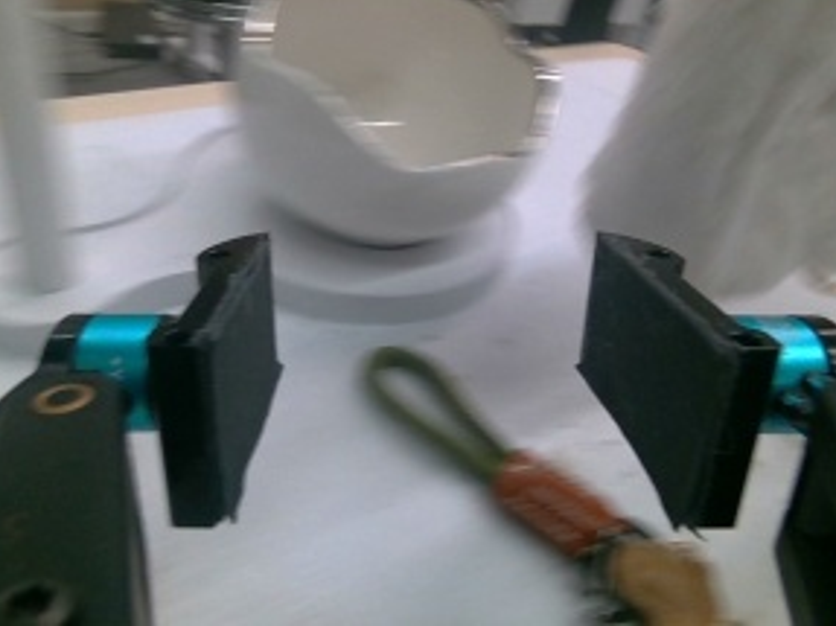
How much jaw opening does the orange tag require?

The width of the orange tag is 0.018 metres.

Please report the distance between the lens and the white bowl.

In camera coordinates, the white bowl has a depth of 0.315 metres.

